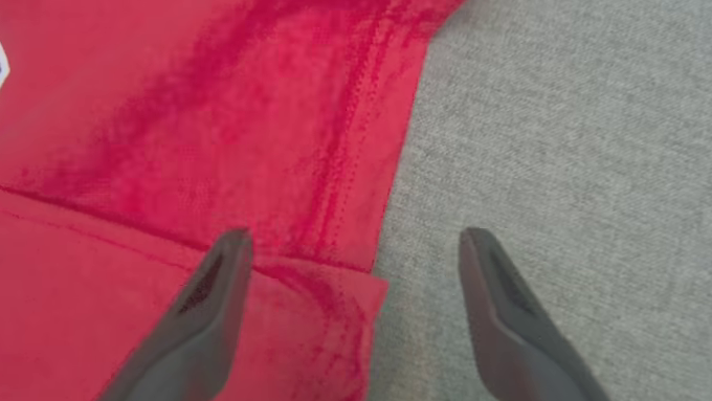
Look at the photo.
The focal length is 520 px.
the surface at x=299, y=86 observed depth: 14 cm
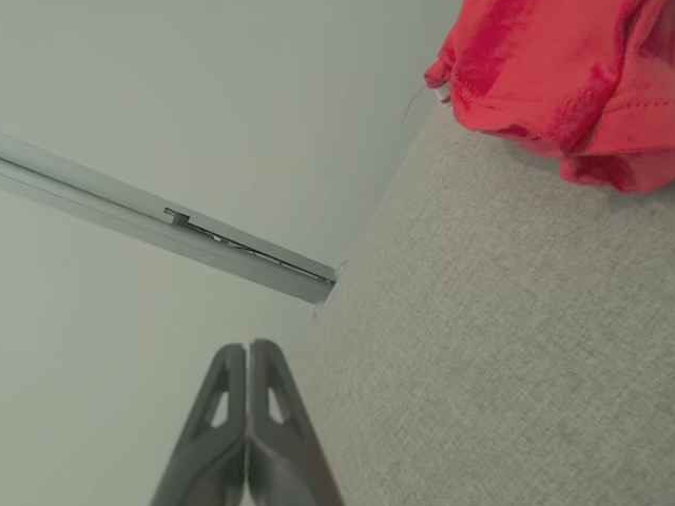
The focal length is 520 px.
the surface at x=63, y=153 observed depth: 61 cm
